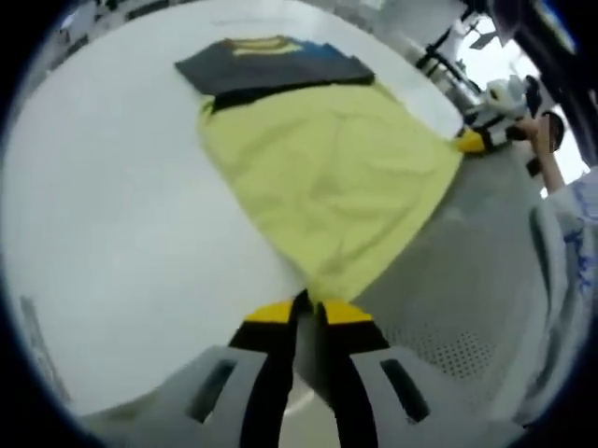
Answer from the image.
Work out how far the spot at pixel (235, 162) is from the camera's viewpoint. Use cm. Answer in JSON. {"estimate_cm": 16.1}
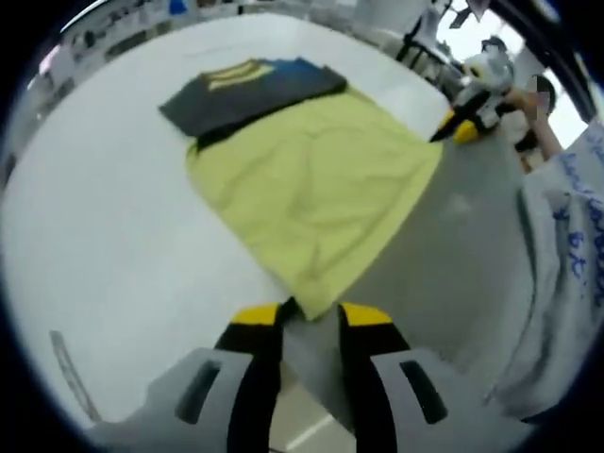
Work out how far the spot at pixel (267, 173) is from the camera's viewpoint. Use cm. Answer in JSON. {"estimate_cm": 21.4}
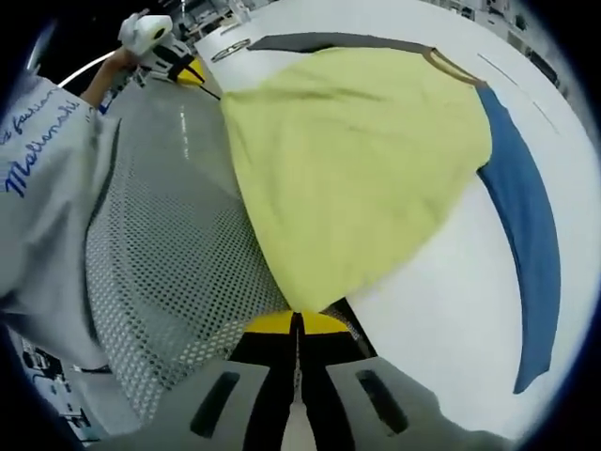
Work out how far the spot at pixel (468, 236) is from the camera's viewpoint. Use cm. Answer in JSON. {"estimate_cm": 13.4}
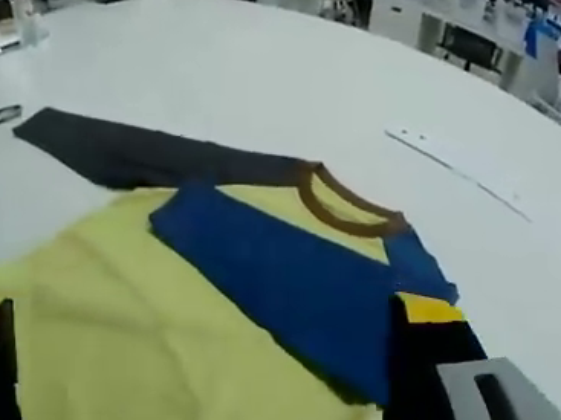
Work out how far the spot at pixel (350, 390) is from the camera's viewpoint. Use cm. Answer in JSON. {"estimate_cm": 22.3}
